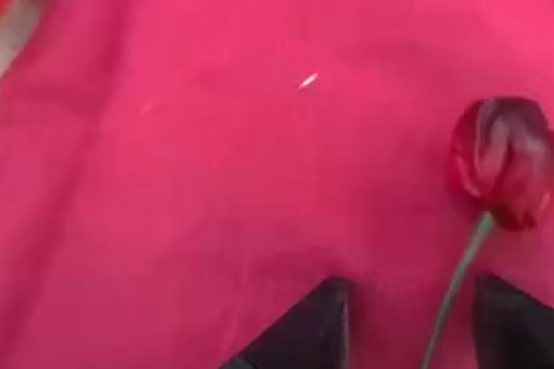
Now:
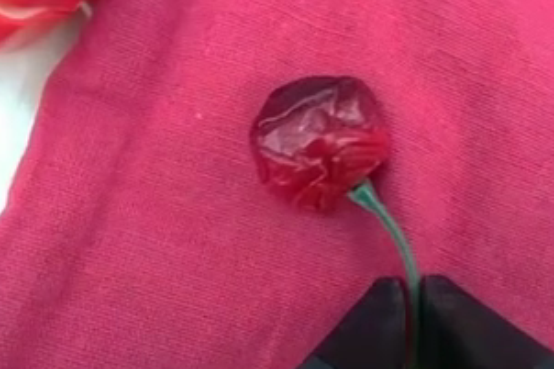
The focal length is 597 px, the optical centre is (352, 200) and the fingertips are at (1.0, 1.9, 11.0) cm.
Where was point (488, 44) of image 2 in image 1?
[446, 21]
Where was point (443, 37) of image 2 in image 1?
[398, 18]
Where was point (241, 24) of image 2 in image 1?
[190, 19]
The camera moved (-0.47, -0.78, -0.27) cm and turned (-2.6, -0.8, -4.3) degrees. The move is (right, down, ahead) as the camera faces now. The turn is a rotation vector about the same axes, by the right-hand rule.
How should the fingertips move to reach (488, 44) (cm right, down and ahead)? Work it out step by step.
In image 1: (446, 21)
Lens distortion: small
Without the rotation = (446, 21) rotated by (2.6, 0.8, 4.3) degrees = (470, -1)
Shift in y = -1 - 44 = -45 px
Pixels from centre = -1 - 200 = -201 px
Depth = (focal length * move down - pixels from centre * move ahead) / shift = (597 * (-0.78) - (-201) * (-0.27)) / (-45) = (-465.66 - 54.27) / (-45) = -519.93 / (-45) = 11.6 cm
Right of the camera = (x - centre x) * depth / focal length = (488 - 352) * 11.6 / 597 = 2.6 cm
Down from the camera = (y - centre y) * depth / focal length = (44 - 200) * 11.6 / 597 = -3.0 cm
From the fingertips = (right, down, depth) - fingertips = (2.6, -3.0, 11.6) - (1.0, 1.9, 11.0) = (1.6, -4.9, 0.6) cm
If I closed now, would that point be between the fingertips? no
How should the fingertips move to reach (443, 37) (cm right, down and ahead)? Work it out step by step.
In image 1: (398, 18)
Lens distortion: small
Without the rotation = (398, 18) rotated by (2.6, 0.8, 4.3) degrees = (422, -8)
Shift in y = -8 - 37 = -45 px
Pixels from centre = -8 - 200 = -208 px
Depth = (focal length * move down - pixels from centre * move ahead) / shift = (597 * (-0.78) - (-208) * (-0.27)) / (-45) = (-465.66 - 56.16) / (-45) = -521.82 / (-45) = 11.6 cm
Right of the camera = (x - centre x) * depth / focal length = (443 - 352) * 11.6 / 597 = 1.8 cm
Down from the camera = (y - centre y) * depth / focal length = (37 - 200) * 11.6 / 597 = -3.2 cm
From the fingertips = (right, down, depth) - fingertips = (1.8, -3.2, 11.6) - (1.0, 1.9, 11.0) = (0.8, -5.1, 0.6) cm
If I closed now, would that point be between the fingertips? no
